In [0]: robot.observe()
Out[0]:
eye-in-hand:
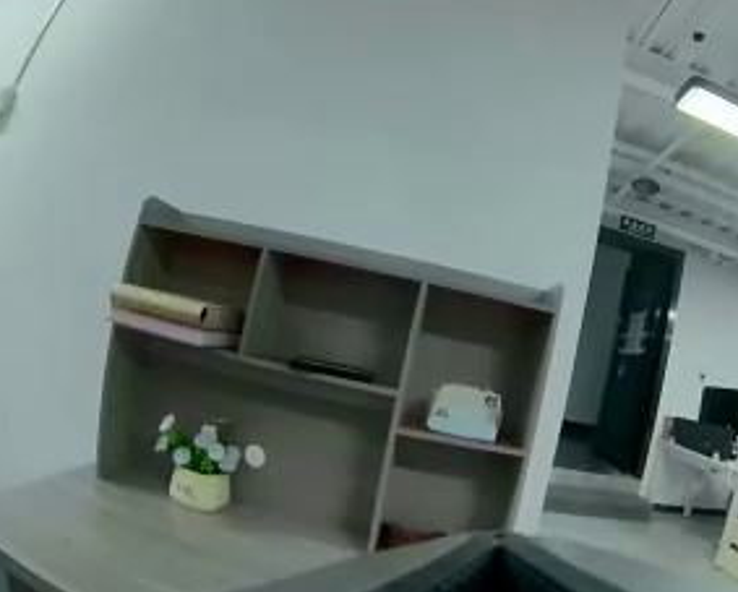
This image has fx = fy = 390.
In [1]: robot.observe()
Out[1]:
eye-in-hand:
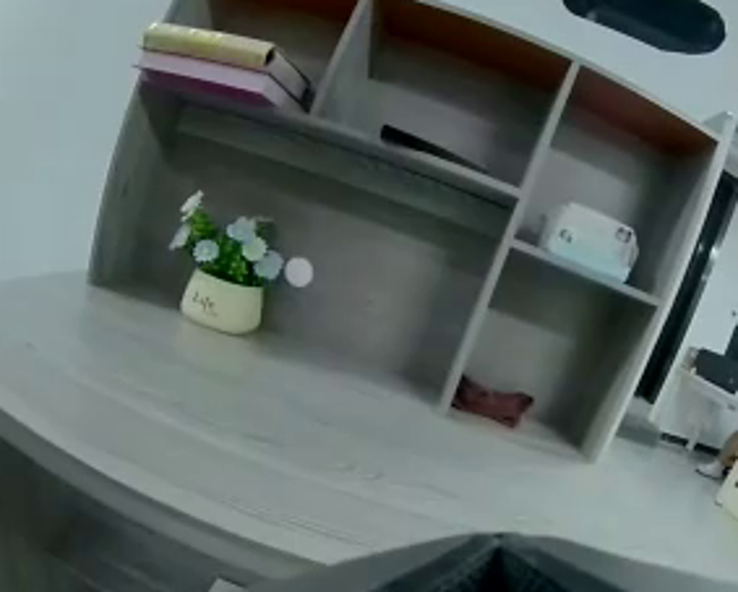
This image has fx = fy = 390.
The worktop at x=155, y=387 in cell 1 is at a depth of 40 cm.
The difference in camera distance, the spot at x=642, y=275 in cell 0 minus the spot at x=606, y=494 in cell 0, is 70 cm.
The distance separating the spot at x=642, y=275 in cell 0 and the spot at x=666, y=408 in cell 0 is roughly 141 cm.
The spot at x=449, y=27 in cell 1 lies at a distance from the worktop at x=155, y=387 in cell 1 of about 57 cm.
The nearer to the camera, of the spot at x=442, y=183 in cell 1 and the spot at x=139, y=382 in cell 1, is the spot at x=139, y=382 in cell 1.
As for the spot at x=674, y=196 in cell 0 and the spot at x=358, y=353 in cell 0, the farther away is the spot at x=674, y=196 in cell 0.
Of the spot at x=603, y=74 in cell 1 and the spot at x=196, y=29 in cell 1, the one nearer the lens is the spot at x=603, y=74 in cell 1.
